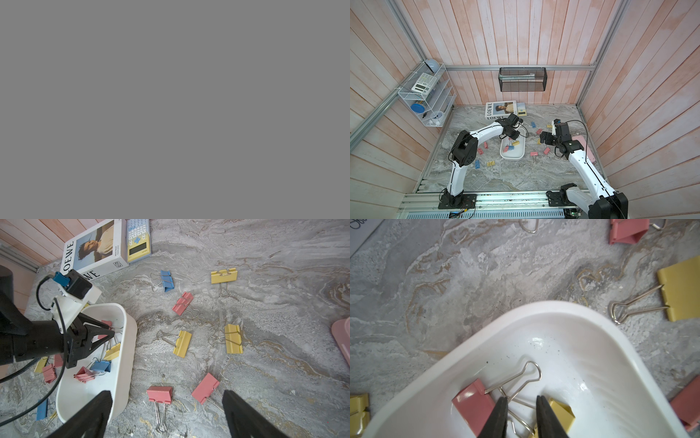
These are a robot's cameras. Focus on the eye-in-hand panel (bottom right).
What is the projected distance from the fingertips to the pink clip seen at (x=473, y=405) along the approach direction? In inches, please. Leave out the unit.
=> 0.5
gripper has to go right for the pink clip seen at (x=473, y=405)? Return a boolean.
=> False
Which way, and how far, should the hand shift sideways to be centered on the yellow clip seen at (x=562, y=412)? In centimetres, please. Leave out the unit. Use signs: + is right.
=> 3.7
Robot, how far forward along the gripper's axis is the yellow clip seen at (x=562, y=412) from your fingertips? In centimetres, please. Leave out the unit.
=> 0.7
